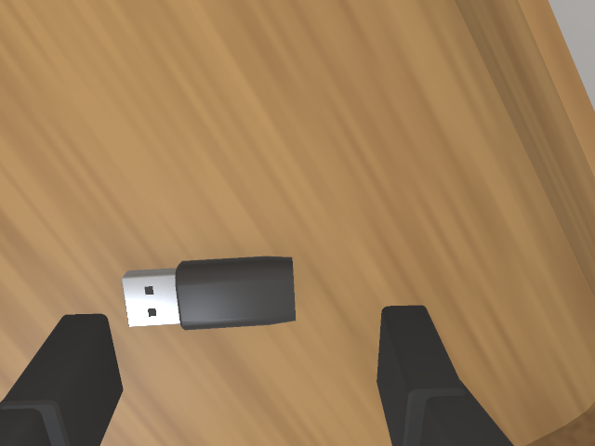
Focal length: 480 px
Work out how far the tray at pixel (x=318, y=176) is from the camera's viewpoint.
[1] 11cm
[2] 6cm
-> 1
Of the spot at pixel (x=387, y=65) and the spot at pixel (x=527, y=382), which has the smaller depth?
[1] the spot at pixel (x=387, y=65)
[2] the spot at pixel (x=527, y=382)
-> 1
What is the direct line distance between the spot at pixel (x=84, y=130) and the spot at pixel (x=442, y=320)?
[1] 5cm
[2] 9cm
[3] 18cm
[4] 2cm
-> 2
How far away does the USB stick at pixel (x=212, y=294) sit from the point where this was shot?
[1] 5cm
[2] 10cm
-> 2
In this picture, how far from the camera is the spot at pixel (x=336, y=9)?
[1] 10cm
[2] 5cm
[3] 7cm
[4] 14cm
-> 1
